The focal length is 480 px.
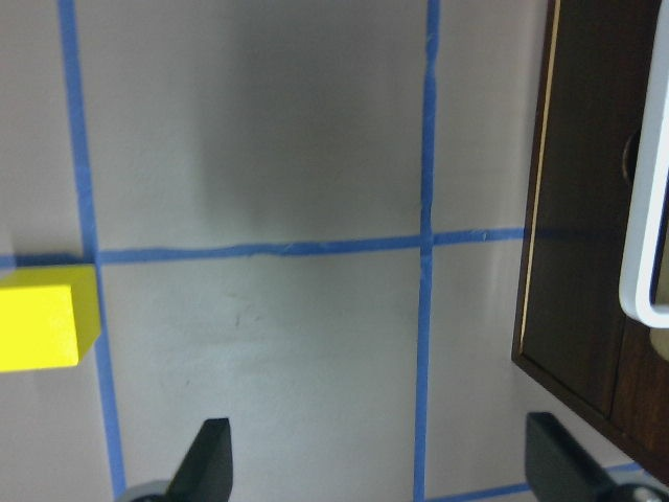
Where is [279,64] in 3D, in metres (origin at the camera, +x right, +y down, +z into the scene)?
(-0.039, -0.127, 0.328)

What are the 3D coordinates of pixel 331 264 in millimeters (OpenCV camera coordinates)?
(-4, 8, 365)

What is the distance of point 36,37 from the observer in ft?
0.972

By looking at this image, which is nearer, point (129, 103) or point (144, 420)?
point (129, 103)

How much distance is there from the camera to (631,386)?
0.924 feet

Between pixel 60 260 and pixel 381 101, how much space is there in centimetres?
24.7

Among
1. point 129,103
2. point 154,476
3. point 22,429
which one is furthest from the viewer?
point 154,476

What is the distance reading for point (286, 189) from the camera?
0.346 meters

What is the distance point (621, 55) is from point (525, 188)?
12.0 centimetres

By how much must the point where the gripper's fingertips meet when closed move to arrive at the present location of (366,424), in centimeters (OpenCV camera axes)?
(1.2, 8.4, 23.9)

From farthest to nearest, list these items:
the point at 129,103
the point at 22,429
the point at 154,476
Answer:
1. the point at 154,476
2. the point at 22,429
3. the point at 129,103

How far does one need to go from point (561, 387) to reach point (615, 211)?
132mm

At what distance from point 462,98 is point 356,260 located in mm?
143

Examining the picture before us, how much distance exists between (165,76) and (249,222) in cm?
10.9

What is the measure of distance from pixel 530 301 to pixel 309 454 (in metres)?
0.216

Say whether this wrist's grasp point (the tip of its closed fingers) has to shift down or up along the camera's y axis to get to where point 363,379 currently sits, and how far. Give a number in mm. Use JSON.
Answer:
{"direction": "down", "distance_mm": 44}

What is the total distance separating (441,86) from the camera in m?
0.353

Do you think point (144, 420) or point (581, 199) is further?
point (144, 420)

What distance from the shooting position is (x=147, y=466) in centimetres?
37.0

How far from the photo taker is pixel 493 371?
41.3 centimetres

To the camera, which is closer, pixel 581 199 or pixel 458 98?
pixel 581 199

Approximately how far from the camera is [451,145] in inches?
14.32

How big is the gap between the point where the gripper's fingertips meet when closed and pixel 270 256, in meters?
0.211

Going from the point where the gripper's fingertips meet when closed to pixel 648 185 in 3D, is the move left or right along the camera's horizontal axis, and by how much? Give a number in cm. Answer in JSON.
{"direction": "right", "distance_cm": 13.5}

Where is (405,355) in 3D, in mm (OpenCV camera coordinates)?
(55, 83, 393)

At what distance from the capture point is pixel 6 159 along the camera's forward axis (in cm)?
30.7

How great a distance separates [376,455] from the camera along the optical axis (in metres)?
0.408
